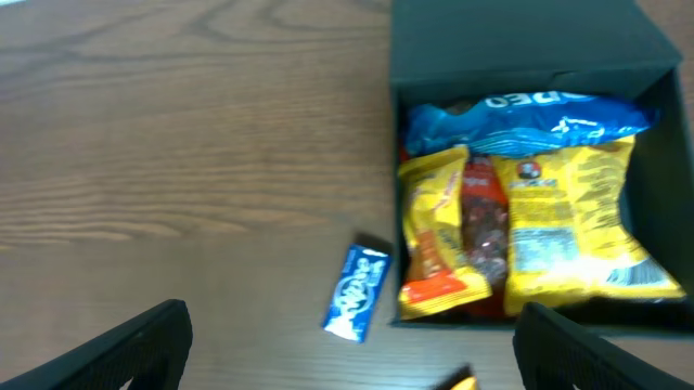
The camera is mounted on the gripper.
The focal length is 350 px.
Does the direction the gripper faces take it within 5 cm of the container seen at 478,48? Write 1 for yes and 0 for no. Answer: 0
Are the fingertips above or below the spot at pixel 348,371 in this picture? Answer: Above.
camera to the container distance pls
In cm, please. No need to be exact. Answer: 28 cm.
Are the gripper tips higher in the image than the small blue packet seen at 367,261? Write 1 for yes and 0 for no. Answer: 0.
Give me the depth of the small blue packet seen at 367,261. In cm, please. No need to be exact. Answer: 30 cm.
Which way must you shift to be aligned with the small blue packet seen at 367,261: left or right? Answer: Right.
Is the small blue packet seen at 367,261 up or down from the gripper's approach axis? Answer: Down.
